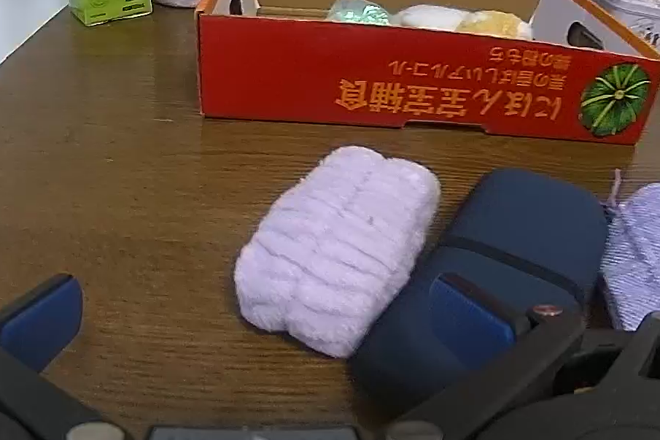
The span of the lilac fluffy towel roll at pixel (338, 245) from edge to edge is 58 millimetres.
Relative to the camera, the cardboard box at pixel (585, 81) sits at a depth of 313 millimetres.
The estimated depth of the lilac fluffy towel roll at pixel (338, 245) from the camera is 189 millimetres.
